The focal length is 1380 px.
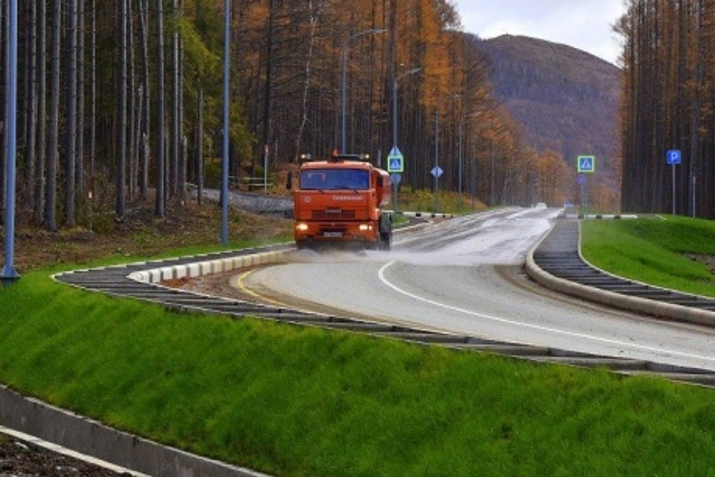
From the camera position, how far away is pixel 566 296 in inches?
984

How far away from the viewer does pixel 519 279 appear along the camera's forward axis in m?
29.3

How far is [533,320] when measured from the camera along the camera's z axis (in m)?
20.1

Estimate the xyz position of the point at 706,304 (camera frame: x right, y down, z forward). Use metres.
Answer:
(5.34, 1.01, 21.00)

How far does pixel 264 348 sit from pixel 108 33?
44767mm

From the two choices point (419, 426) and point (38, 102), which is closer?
point (419, 426)

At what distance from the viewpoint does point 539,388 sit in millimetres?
9942

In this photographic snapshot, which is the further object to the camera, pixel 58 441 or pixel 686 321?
pixel 686 321

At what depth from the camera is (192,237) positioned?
146 feet

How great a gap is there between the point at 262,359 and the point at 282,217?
49.6 meters

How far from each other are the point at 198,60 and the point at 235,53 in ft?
58.0

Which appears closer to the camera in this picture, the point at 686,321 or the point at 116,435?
the point at 116,435

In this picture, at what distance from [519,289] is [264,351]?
1380 cm

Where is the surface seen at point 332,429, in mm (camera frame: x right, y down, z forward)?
(-194, 1497, 10901)

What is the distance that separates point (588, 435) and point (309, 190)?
30.6 m

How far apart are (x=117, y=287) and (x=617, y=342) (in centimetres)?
765

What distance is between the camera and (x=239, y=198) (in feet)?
224

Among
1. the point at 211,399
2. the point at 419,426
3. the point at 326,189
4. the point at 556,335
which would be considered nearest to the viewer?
the point at 419,426

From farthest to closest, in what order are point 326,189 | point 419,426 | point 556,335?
point 326,189 → point 556,335 → point 419,426

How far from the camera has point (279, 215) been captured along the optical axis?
63.5 meters

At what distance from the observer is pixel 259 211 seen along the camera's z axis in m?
65.5

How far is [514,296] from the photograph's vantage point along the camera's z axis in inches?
968

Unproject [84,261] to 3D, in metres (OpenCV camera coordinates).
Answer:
(-6.32, 0.52, 32.27)
